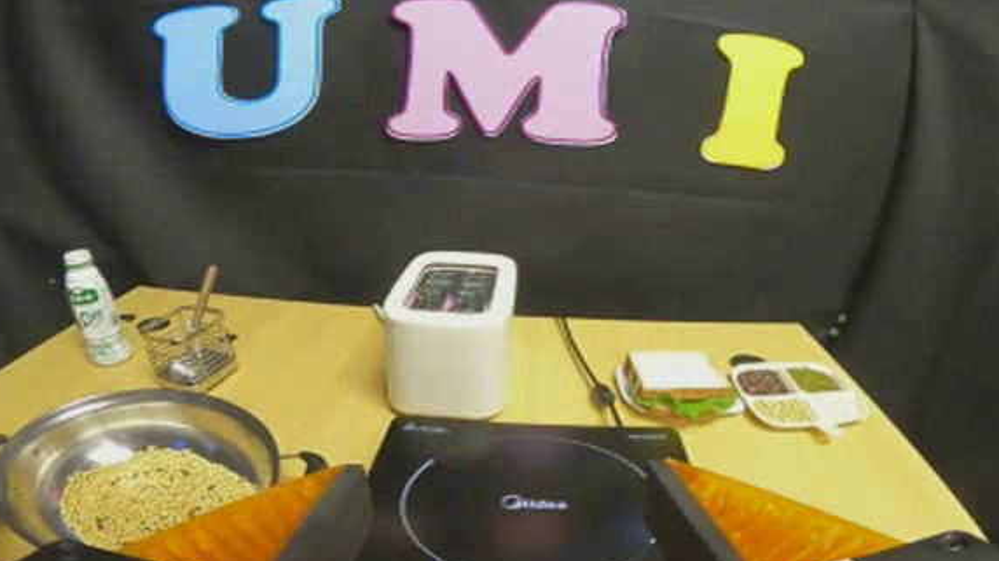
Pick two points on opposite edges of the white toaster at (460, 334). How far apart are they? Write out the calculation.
Real size ≈ 11.9 cm
Edges: (385, 329), (508, 338)
Size in the image = sqrt((508 - 385)^2 + (338 - 329)^2) = 123 px
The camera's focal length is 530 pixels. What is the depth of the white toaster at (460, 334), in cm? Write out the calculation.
Depth = focal length * real size / size in the image = 530 * 11.9 / 123 = 51.3 cm
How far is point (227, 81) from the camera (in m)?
0.761
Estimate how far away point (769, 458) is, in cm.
47.1
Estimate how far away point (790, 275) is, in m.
0.932
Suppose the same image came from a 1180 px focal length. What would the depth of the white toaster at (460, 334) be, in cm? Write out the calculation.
Depth = focal length * real size / size in the image = 1180 * 11.9 / 123 = 114.2 cm
